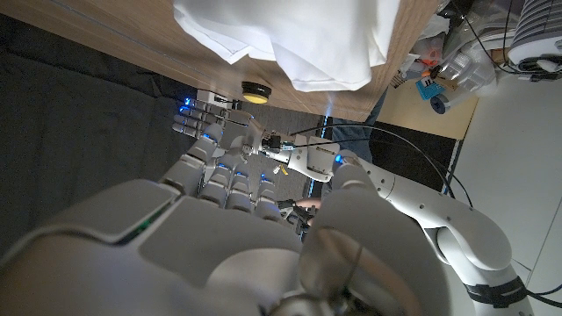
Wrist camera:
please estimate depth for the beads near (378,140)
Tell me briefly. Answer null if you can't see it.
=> null
What's the camera's distance to the napkin near (299,39)? Tell me briefly. Answer null if you can't see it.
=> Roughly 6.3 inches.
At what distance from the camera does the point at (393,124) appear? Tell me briefly.
=> Its depth is about 53.7 inches.
